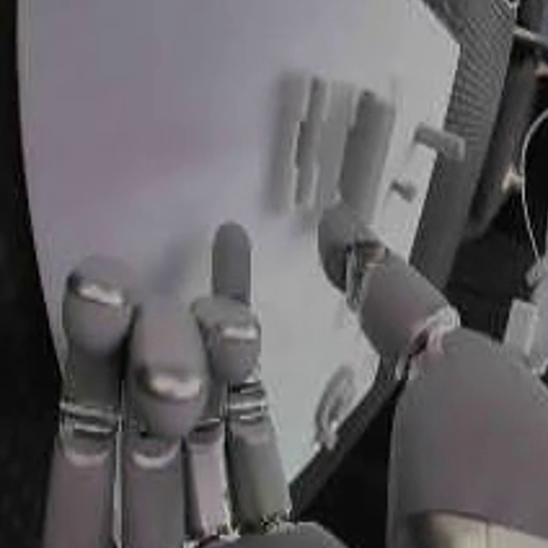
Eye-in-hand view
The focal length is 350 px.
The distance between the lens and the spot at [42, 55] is 3 in.
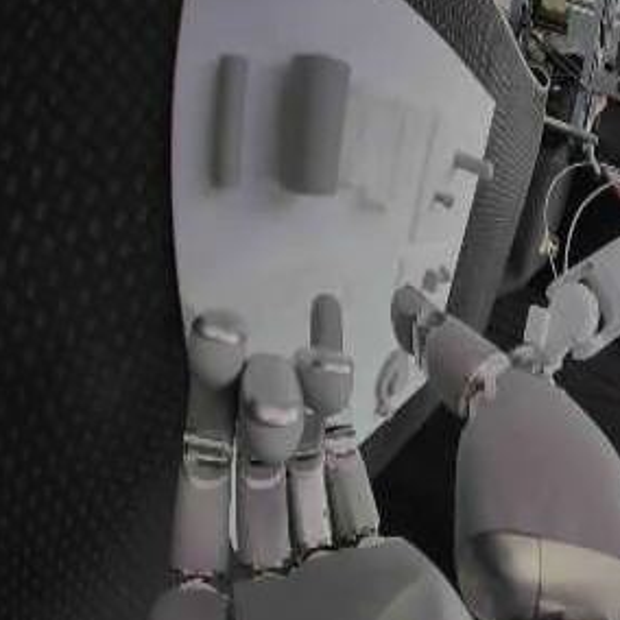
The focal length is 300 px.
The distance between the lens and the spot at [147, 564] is 7 in.
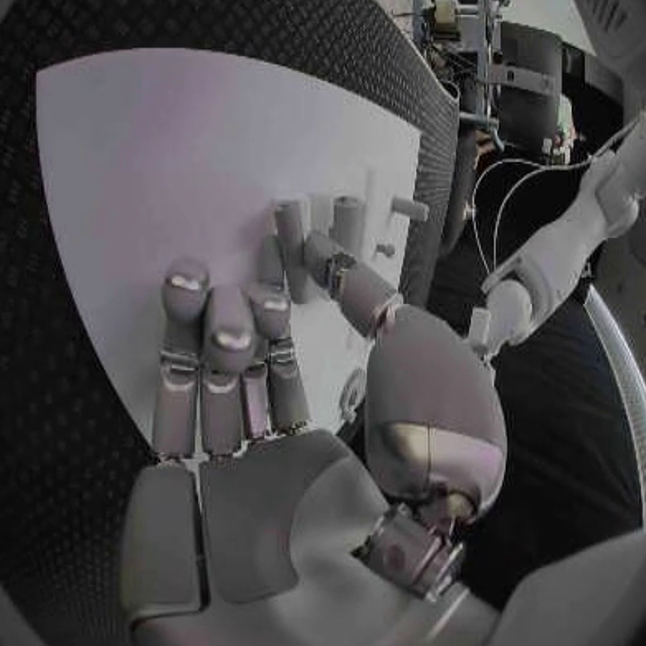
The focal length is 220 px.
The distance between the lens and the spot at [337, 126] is 6 in.
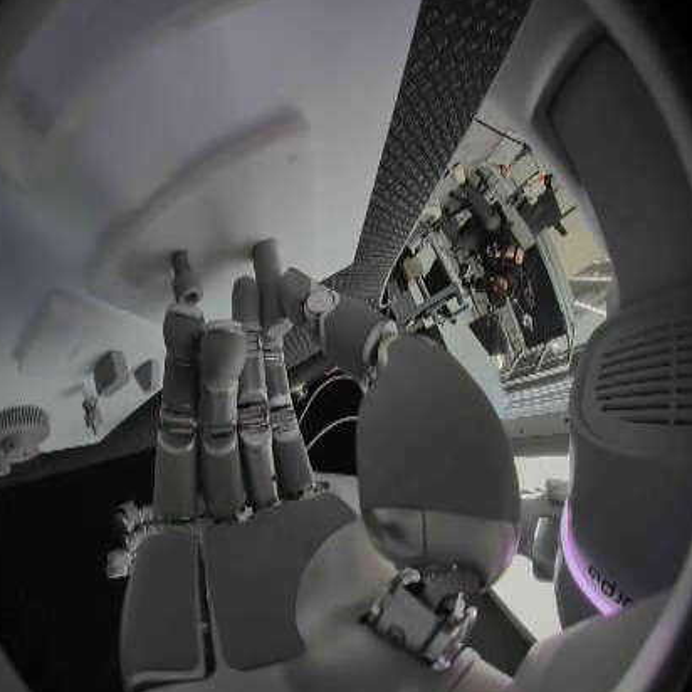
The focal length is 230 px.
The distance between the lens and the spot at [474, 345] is 115 in.
